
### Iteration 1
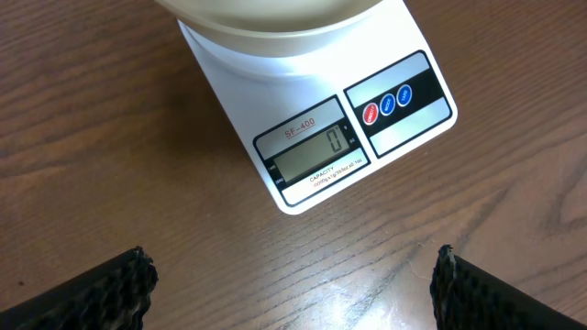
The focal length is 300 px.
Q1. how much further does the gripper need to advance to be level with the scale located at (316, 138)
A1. 12.7 cm


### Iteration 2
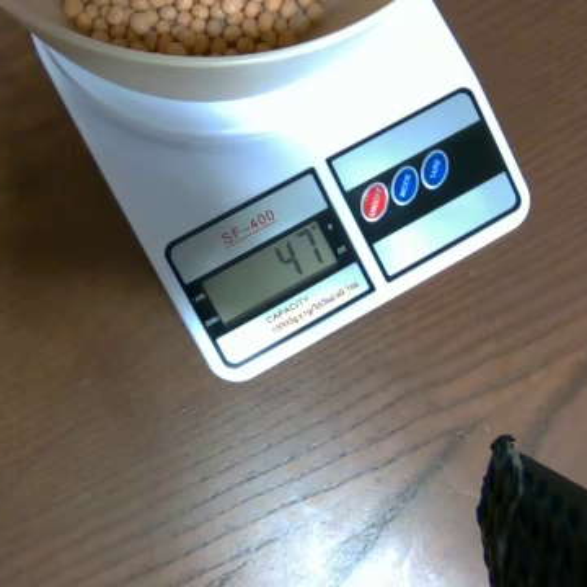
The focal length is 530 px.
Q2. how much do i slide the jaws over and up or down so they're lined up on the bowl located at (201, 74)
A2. Left 0.9 cm / up 6.3 cm

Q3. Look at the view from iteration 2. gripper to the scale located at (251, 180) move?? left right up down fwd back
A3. Right 0.6 cm / up 2.0 cm / forward 14.0 cm

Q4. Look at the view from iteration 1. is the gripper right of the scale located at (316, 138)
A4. No

